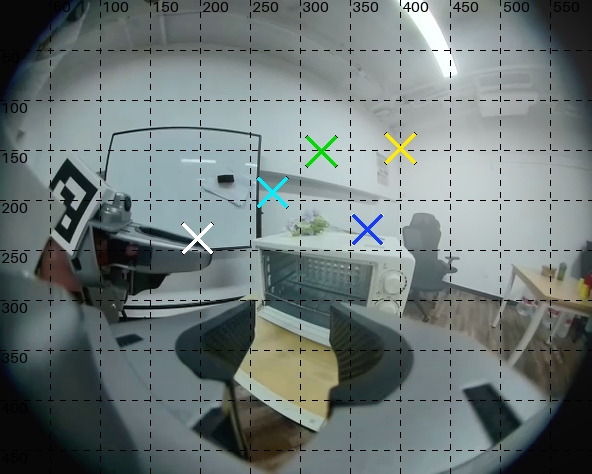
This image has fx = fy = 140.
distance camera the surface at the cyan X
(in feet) 4.6 feet
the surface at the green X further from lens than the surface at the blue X no
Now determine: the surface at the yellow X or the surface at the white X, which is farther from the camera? the surface at the yellow X
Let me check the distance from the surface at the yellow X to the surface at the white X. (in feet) 12.1 feet
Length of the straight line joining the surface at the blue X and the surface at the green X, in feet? 4.9 feet
